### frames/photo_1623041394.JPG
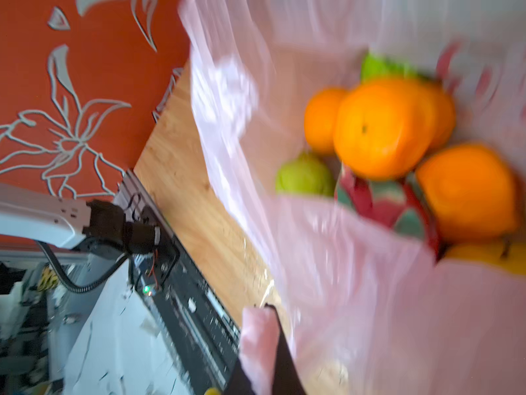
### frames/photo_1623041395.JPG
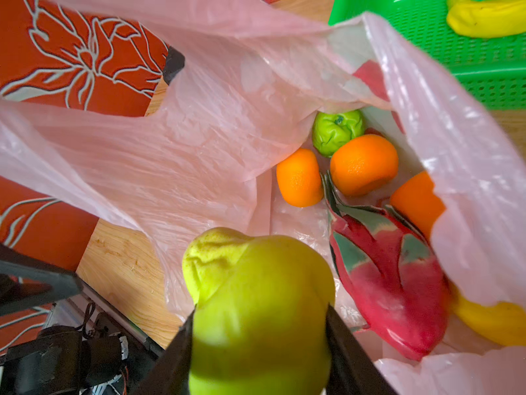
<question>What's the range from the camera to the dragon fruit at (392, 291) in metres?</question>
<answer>0.177 meters</answer>
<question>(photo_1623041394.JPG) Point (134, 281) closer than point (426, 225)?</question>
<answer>no</answer>
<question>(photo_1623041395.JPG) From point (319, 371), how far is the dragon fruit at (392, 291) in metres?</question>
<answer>0.132 meters</answer>
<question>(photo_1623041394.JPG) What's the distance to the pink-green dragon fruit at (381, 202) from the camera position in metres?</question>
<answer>0.175 meters</answer>
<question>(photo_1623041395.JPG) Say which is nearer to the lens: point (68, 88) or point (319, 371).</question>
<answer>point (319, 371)</answer>
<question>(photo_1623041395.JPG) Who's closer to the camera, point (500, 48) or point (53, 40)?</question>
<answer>point (500, 48)</answer>
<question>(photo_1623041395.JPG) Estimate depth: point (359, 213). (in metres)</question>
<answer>0.215 meters</answer>
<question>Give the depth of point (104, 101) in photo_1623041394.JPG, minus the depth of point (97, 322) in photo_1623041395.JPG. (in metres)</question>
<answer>0.107 meters</answer>
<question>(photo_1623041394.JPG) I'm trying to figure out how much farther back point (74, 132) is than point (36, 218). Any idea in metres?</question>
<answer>0.269 meters</answer>
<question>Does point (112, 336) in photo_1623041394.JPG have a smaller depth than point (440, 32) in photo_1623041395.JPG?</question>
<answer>no</answer>
